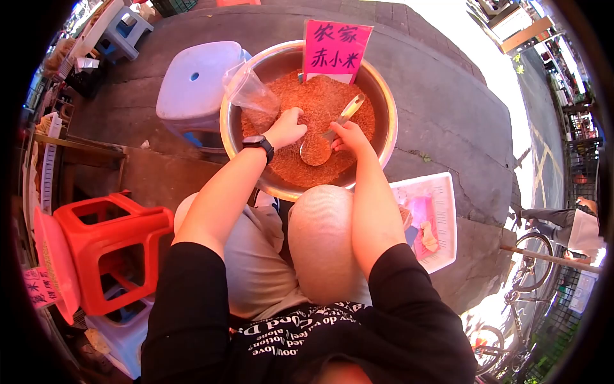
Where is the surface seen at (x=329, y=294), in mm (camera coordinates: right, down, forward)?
(31, 182, 319)

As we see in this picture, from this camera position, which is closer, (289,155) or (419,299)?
(419,299)

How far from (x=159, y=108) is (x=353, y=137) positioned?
53.4 cm

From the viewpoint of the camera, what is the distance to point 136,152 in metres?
0.580

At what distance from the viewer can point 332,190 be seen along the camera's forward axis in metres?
0.311

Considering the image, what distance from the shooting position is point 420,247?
2.260 feet

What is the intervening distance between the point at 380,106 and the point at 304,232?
0.371 m

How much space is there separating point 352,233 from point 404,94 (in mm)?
908

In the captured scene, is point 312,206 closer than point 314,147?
Yes

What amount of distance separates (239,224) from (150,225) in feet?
1.492

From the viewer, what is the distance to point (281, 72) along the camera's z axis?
0.508 meters

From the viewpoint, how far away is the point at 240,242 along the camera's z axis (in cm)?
31.3

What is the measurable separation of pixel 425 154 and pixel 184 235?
1039 millimetres

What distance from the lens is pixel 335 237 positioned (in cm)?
27.7

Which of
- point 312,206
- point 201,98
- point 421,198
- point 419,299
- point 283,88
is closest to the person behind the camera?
point 419,299

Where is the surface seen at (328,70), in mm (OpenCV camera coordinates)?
(42, -305, 420)

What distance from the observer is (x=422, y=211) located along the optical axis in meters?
0.688

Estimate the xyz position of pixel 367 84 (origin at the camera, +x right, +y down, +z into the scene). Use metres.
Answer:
(0.147, -0.286, 0.447)

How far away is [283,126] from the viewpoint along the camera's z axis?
0.357m

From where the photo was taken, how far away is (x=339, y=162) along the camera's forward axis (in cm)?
50.8

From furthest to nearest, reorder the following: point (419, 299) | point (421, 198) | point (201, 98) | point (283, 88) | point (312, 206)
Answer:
point (421, 198) → point (283, 88) → point (201, 98) → point (312, 206) → point (419, 299)

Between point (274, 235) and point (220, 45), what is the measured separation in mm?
572
